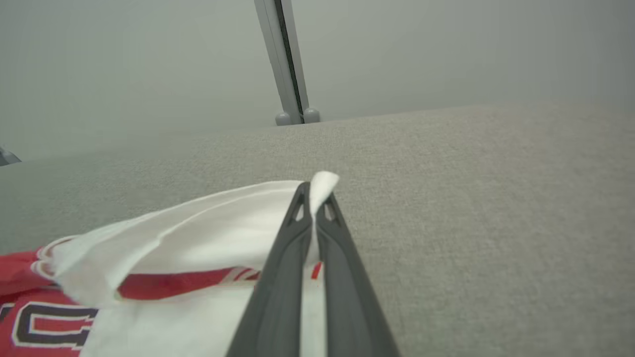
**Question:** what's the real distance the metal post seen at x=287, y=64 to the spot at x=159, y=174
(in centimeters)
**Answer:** approx. 37.5 cm

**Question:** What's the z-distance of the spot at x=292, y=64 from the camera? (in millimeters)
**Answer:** approx. 524 mm

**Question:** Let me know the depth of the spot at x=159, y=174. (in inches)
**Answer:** approx. 9.9 in

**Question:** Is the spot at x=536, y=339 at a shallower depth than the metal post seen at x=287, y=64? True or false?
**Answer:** true

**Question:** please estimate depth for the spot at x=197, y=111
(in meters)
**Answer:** approx. 0.590 m

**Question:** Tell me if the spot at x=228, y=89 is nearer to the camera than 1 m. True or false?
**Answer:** true

